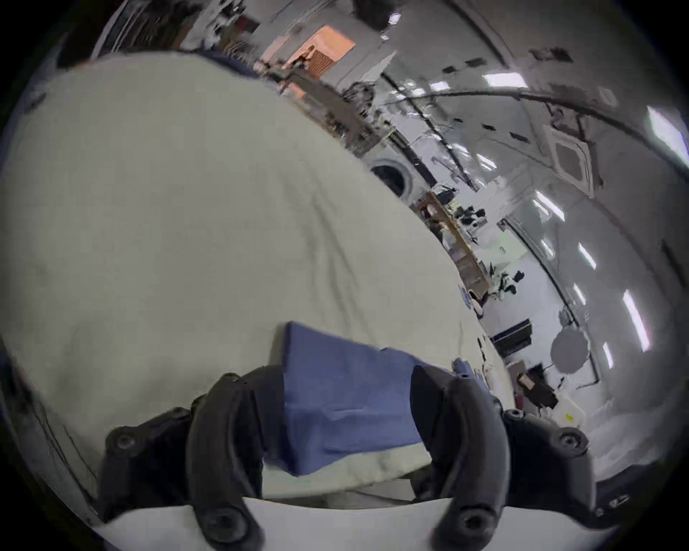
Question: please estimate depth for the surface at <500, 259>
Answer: 4.34 m

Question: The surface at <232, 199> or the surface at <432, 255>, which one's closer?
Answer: the surface at <232, 199>

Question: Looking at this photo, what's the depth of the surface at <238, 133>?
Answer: 0.28 m

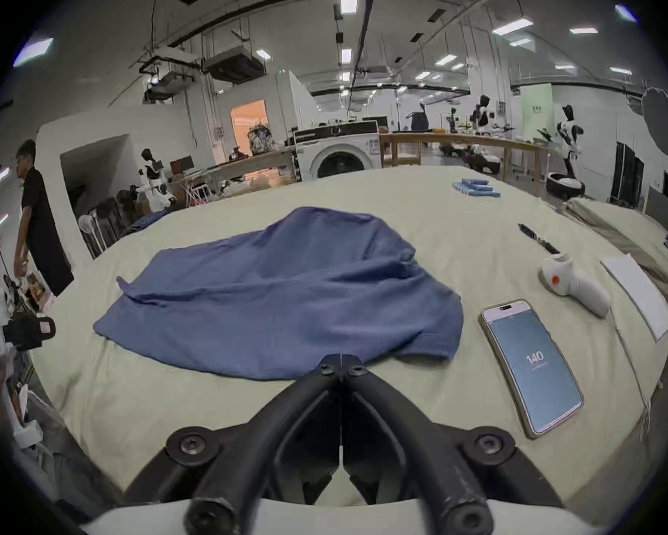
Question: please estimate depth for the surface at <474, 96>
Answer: 3.98 m

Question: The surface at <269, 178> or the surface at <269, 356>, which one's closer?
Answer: the surface at <269, 356>

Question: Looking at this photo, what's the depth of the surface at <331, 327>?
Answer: 0.23 m

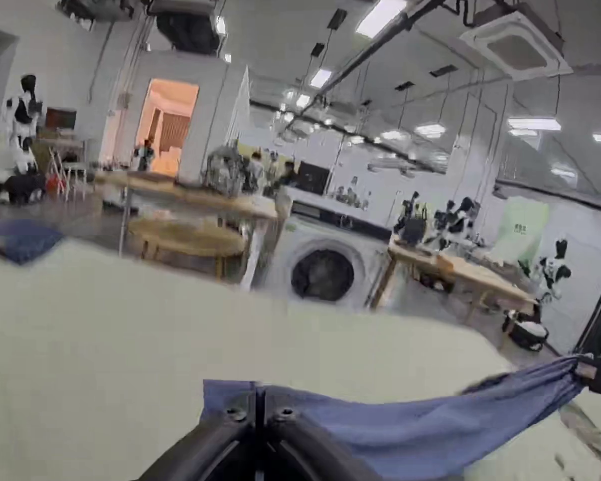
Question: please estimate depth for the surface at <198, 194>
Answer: 1.38 m

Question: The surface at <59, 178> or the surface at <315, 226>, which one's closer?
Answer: the surface at <315, 226>

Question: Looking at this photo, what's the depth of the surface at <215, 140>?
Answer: 5.76 m

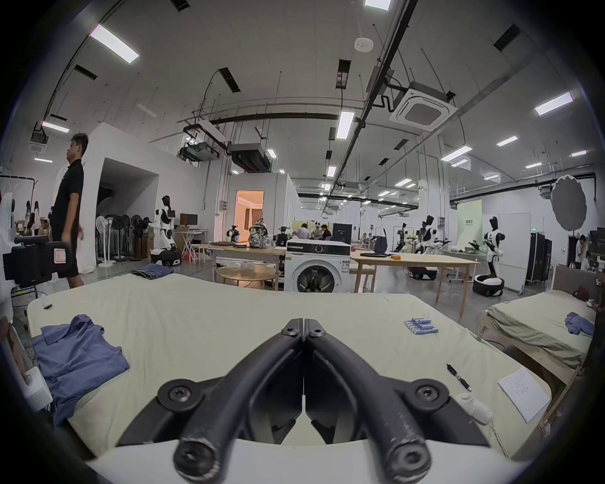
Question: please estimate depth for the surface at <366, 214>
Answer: 8.41 m

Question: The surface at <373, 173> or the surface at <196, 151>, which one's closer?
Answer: the surface at <196, 151>

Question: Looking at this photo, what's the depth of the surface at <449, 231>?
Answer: 5.28 m

